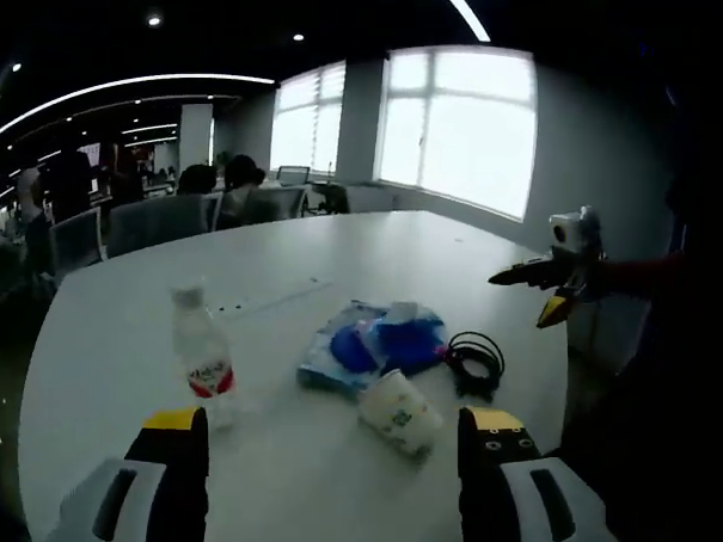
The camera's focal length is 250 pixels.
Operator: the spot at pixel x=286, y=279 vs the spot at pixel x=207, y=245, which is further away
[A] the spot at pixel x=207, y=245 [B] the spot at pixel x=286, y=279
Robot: A
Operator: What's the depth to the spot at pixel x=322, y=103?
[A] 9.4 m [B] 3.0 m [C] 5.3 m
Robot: B
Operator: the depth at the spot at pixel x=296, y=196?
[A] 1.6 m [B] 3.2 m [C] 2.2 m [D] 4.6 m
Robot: A
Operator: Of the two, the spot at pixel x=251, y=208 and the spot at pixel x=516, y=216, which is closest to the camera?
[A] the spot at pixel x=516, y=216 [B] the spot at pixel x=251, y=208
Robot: B
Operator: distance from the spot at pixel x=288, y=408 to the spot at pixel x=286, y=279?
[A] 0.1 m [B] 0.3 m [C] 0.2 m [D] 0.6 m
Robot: B
